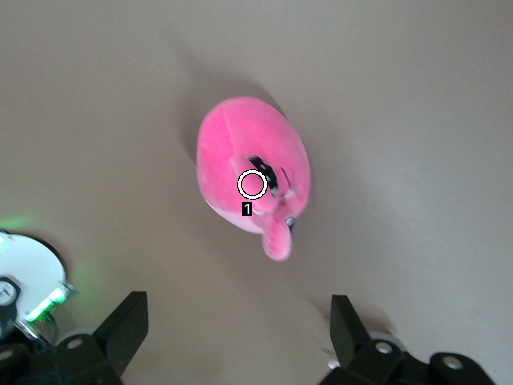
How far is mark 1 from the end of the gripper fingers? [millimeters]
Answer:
Roughly 157 millimetres.
